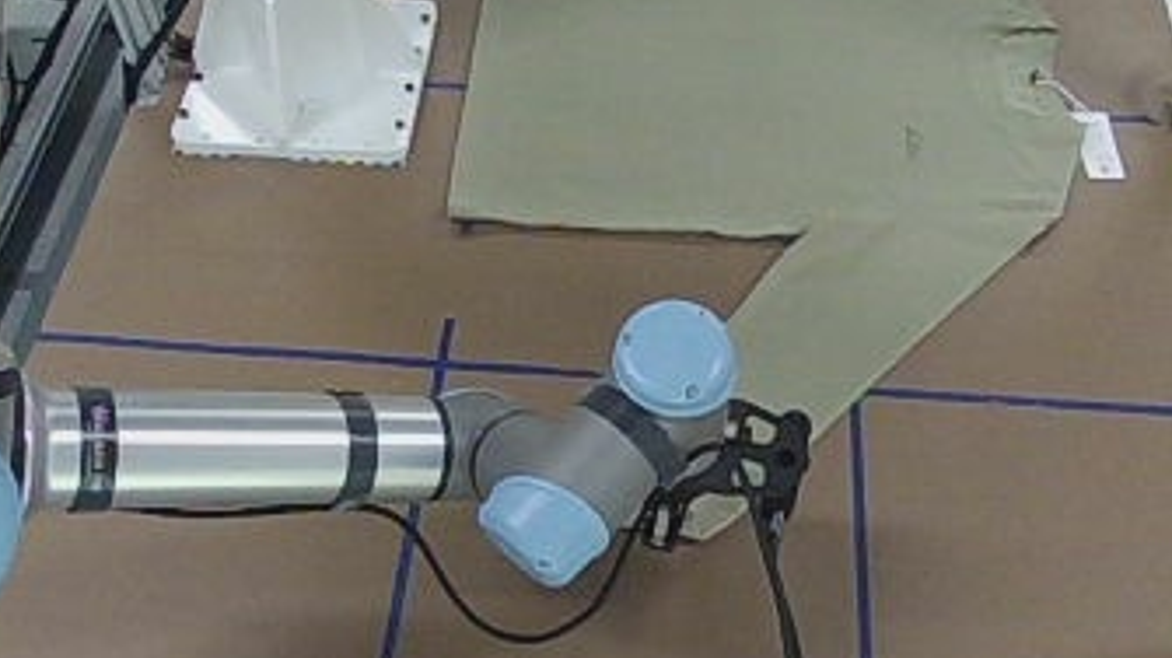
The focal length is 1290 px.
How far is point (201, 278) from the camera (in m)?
1.314
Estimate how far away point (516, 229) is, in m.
1.352
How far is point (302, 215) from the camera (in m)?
1.362
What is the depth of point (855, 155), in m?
1.418
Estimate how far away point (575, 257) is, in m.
1.336
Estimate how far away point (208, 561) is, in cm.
112.7
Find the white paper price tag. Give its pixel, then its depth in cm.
(1100, 152), 141.9 cm
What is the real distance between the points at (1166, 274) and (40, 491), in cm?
108.3
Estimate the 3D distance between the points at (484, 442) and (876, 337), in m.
0.537
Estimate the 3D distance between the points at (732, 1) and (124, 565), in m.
0.960
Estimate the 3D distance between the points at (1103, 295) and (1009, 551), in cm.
32.7
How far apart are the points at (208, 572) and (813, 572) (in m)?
0.526
